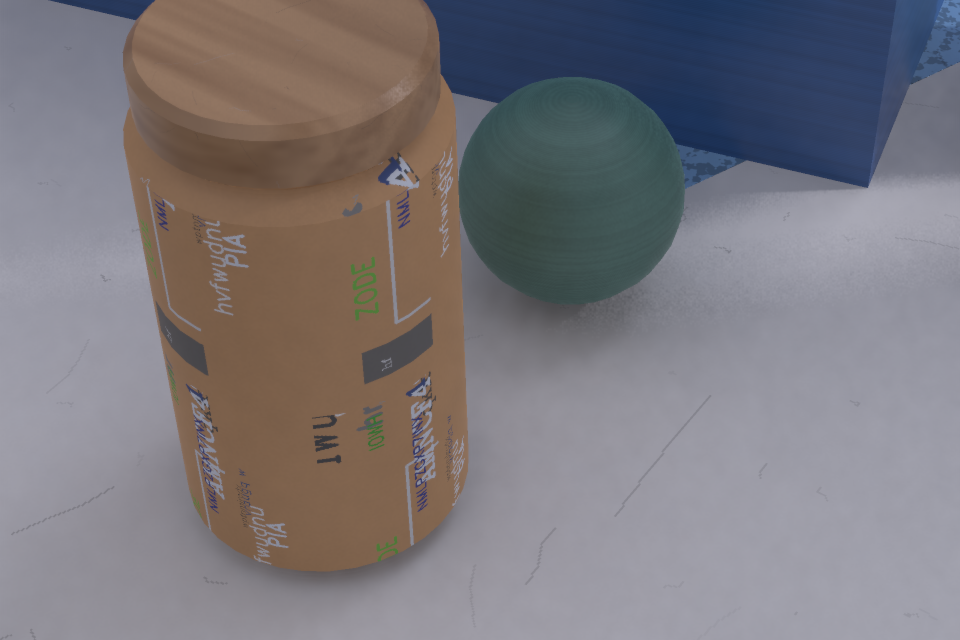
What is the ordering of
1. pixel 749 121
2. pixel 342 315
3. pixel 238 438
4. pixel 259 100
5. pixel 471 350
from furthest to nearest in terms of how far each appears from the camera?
pixel 749 121, pixel 471 350, pixel 238 438, pixel 342 315, pixel 259 100

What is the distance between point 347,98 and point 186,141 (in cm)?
3.0

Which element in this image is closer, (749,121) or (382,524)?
(382,524)

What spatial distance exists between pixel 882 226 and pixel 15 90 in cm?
25.3

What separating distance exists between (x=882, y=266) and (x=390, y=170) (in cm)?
18.6

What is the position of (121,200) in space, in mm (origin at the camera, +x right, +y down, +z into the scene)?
(-98, -33, 524)

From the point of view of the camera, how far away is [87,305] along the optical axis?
0.494 meters

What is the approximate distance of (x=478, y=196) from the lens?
462mm

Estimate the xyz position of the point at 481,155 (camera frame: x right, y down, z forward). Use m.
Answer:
(0.000, -0.040, 0.463)

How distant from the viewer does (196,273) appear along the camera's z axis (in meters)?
0.367

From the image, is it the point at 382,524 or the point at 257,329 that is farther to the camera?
the point at 382,524

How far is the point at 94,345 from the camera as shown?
0.483 m

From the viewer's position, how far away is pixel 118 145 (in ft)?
1.778

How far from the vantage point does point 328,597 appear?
423 mm

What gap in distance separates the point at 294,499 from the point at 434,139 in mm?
87

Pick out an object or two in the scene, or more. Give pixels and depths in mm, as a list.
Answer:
- jar (304, 268): 359 mm

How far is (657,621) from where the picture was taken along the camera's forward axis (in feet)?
1.366

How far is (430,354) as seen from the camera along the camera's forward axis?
393 mm
